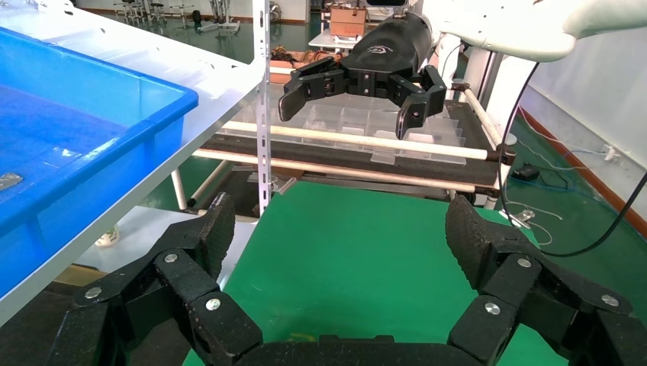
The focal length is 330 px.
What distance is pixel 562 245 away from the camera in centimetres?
193.2

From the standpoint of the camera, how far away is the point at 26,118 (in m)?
0.40

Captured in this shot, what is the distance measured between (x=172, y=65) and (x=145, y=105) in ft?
0.71

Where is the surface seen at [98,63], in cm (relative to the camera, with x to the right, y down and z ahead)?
(-27.1, -14.8, 39.4)

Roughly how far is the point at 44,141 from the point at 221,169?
1266mm

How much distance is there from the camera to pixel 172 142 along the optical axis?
1.202 feet

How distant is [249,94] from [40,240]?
15.53 inches

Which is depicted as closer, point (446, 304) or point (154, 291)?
point (154, 291)

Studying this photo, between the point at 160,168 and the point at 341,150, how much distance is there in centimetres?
76.5

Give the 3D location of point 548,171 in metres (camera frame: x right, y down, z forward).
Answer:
(1.797, -0.122, 2.643)

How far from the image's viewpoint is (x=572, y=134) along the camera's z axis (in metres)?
2.72

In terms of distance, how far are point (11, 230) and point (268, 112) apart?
21.10 inches

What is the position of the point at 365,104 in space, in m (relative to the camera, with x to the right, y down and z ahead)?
(0.168, -0.335, 1.340)

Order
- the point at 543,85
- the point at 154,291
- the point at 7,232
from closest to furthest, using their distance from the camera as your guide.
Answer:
the point at 154,291
the point at 7,232
the point at 543,85

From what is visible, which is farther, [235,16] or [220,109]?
[235,16]

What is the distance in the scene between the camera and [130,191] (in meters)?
0.31

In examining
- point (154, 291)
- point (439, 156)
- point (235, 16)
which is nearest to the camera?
point (154, 291)

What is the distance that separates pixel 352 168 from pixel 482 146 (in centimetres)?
41.9

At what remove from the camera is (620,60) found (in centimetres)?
234.9

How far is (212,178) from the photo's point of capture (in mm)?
1515

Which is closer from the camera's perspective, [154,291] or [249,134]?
[154,291]

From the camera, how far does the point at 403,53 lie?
1.174 feet

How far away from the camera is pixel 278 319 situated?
529 millimetres
